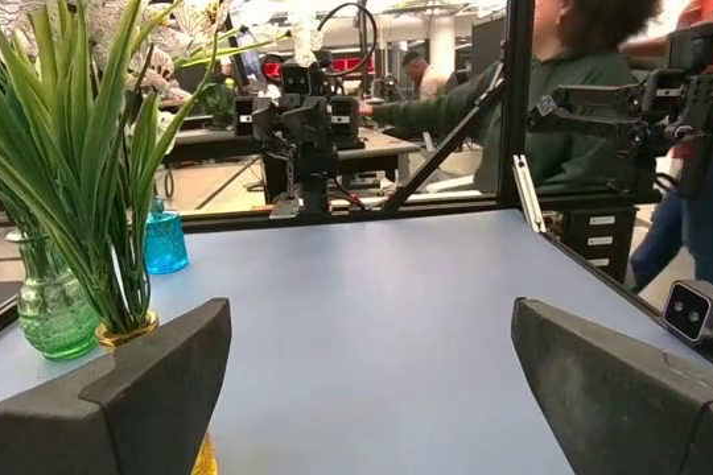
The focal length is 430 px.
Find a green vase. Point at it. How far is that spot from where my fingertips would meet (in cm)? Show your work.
Where the fingertips would meet: at (374, 316), depth ≈ 11.0 cm
Green vase: at (60, 321), depth ≈ 41.8 cm
Forward = object depth − fingertip depth = 41.8 − 11.0 = 30.8 cm
Right of the fingertips ≈ -28.1 cm
Down from the fingertips ≈ 6.0 cm
Straight-line distance = √(forward² + right² + down²) = √(30.8² + (-28.1)² + 6.0²) = 42.1 cm
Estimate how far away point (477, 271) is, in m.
0.550
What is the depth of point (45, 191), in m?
0.196
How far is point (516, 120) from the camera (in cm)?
74.1
